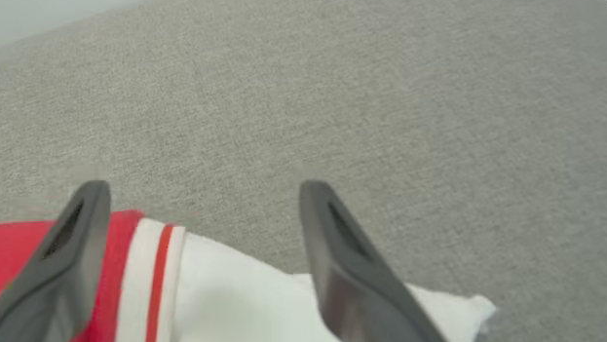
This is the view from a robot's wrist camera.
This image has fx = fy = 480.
Distance of the point at (155,75) from the lens? No need to be exact. -> around 30 centimetres
Depth of the point at (203,98) from the viewer? No need to be exact. -> around 28 centimetres
How far is the point at (380,129) from where the picture was taken? No need to be exact. -> around 25 centimetres
Compare the depth of the point at (14,313) and the point at (156,260). Which is farther? -> the point at (156,260)
